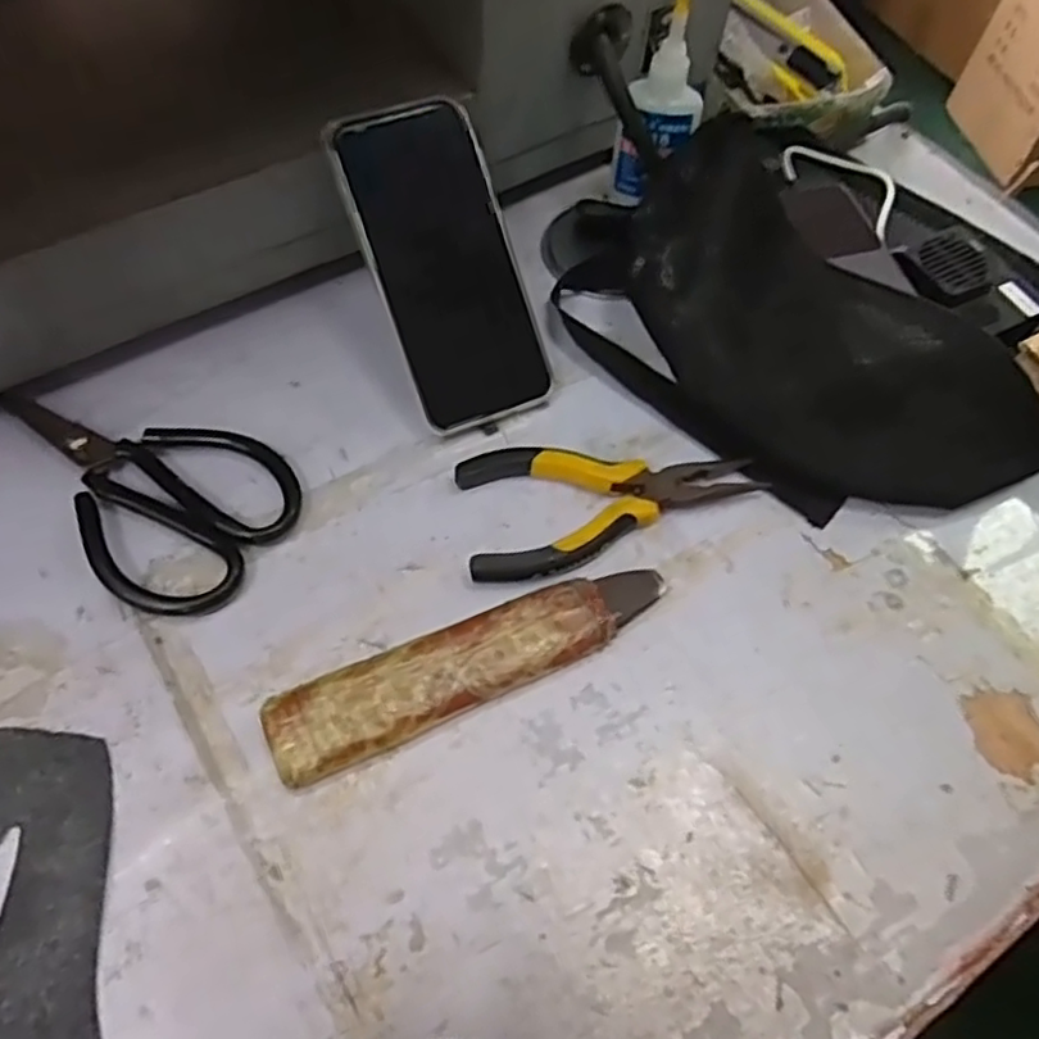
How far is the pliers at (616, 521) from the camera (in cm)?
42.0
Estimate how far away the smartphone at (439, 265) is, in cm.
43.4
